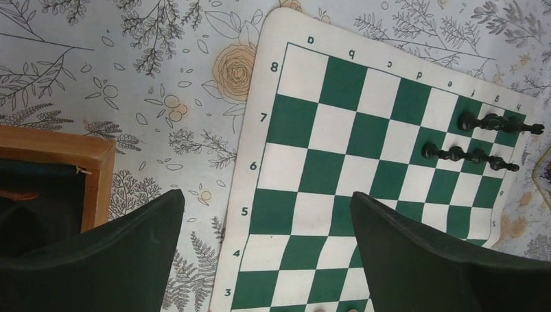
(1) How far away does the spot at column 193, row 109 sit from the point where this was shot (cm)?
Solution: 20.2 cm.
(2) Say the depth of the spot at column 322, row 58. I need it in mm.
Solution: 227 mm.
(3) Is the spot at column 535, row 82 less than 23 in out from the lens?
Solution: Yes.
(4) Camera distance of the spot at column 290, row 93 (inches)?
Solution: 8.8 in.
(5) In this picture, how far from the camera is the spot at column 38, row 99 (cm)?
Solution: 17.0 cm.
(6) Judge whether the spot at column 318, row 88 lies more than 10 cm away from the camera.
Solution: Yes.
